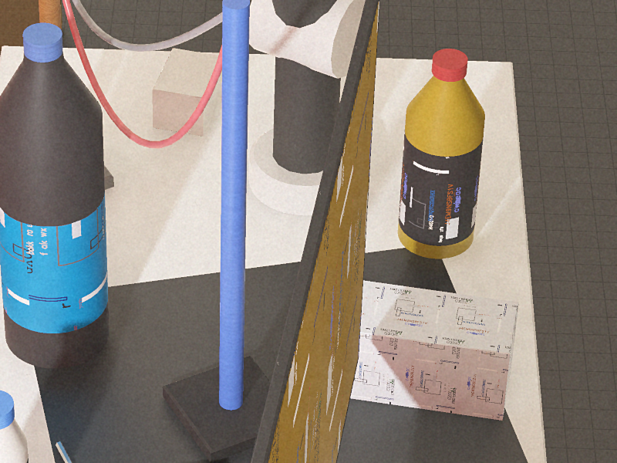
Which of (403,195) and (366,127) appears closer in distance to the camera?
(366,127)

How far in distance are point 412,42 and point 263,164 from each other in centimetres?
128.1

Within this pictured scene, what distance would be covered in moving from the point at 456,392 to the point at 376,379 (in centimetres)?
6.6

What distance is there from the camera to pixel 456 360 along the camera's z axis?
1.97 metres

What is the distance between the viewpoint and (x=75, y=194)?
192.5 cm

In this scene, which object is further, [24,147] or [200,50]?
[200,50]

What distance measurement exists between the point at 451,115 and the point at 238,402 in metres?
0.31

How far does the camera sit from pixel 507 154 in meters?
2.28

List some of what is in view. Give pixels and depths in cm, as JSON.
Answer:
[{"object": "box", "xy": [435, 350], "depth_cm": 196.8}]

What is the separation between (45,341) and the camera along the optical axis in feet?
6.62

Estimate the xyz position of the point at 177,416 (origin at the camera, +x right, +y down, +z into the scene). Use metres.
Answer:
(-0.108, 0.151, 1.998)

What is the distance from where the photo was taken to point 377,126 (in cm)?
230.3

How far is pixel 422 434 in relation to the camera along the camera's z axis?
1.99 meters

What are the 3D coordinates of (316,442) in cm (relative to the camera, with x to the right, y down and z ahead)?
(0.5, 14.2, 164.0)

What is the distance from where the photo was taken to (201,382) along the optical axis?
79.05 inches

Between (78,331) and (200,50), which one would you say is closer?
(78,331)

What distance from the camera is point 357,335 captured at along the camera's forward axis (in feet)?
6.17

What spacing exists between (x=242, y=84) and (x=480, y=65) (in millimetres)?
649
